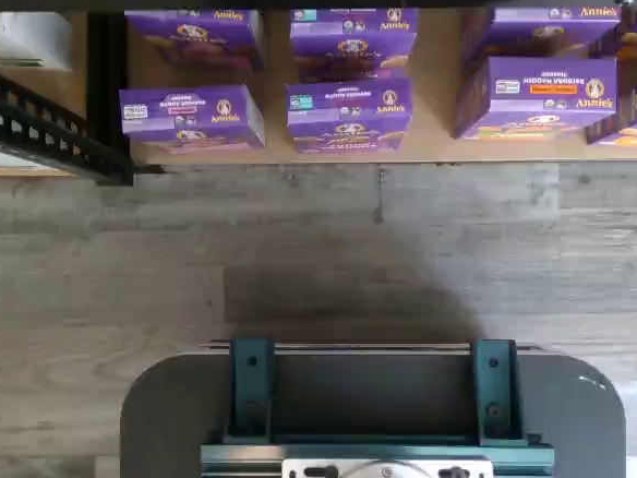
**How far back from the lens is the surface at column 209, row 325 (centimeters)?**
103.1 cm

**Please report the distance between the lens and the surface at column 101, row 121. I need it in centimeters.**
89.0 cm

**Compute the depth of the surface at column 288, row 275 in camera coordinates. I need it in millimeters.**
1026 mm

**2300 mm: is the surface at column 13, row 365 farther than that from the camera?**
no

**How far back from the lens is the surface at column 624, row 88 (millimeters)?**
854 mm

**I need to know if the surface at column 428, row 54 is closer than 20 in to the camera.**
no

